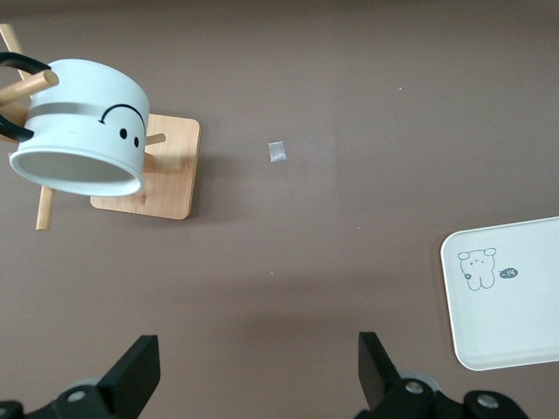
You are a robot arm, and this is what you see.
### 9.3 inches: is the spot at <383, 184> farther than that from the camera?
yes

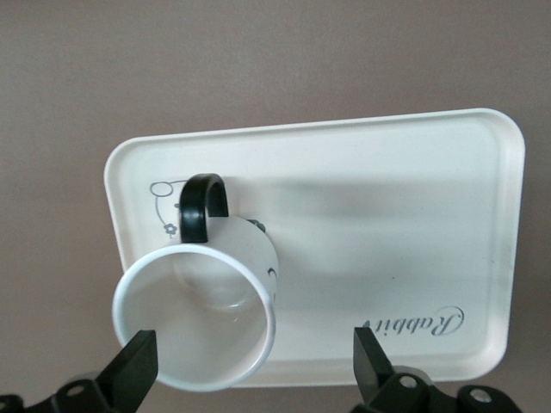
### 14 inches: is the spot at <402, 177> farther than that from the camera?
no

